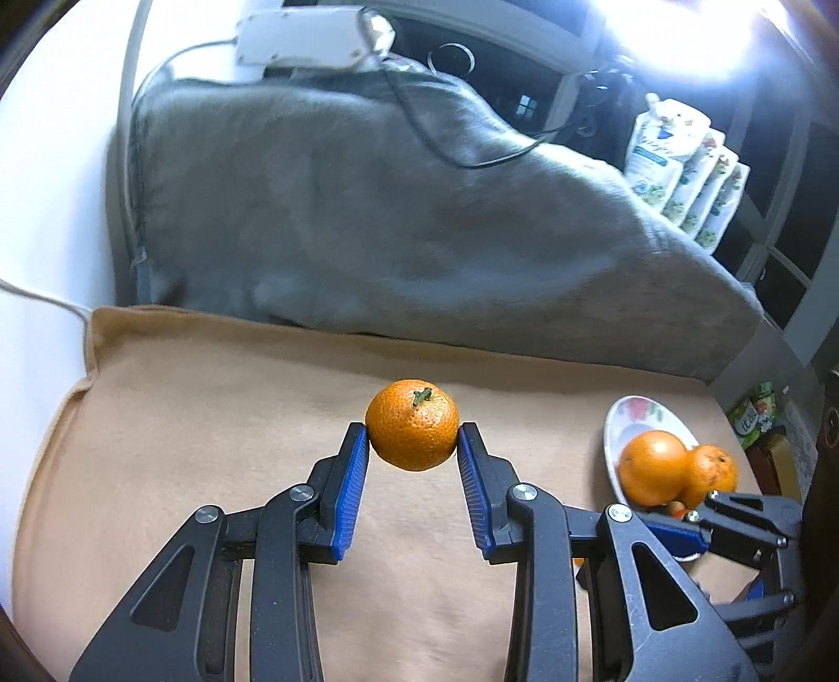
**Question:** Tell me how far into the scene the tan blanket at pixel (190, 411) sits, measured from the camera. Reply in plain English.
**Answer:** I'd say 17.8 cm.

**Question:** the large orange at pixel (412, 420), width
Reply in plain English.
**Answer:** About 3.4 cm.

**Question:** what is distance of the large orange at pixel (412, 420) to the camera
Reply in plain English.
**Answer:** Roughly 11.0 cm from the viewpoint.

**Question:** How far does the large orange at pixel (412, 420) sit from the tan blanket at pixel (190, 411)? Reply in plain English.
**Answer:** It's about 16.6 cm.

